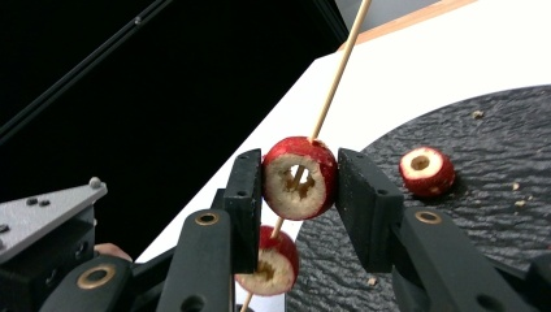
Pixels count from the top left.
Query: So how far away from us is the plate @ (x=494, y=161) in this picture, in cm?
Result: about 16.0 centimetres
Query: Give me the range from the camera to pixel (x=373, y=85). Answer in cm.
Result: about 34.5 centimetres
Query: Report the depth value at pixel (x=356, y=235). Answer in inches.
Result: about 3.3 inches
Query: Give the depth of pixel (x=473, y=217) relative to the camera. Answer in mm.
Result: about 148 millimetres
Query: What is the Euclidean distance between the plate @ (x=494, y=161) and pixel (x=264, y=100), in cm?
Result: about 134.7 centimetres
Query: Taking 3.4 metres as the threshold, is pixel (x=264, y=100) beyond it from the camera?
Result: nope
